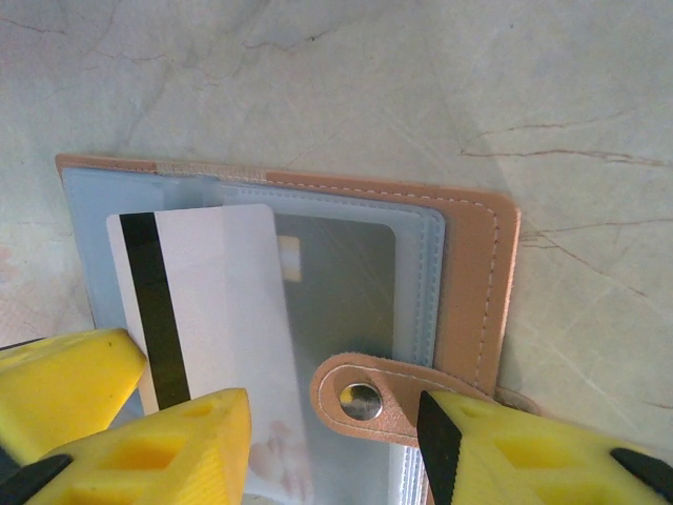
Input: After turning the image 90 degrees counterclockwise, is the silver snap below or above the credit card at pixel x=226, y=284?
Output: Above.
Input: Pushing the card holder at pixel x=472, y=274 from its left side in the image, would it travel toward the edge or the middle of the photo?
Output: The edge.
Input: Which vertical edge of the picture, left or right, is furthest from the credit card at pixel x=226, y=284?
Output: Right.
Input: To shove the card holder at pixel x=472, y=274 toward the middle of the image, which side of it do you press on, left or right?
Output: Right.
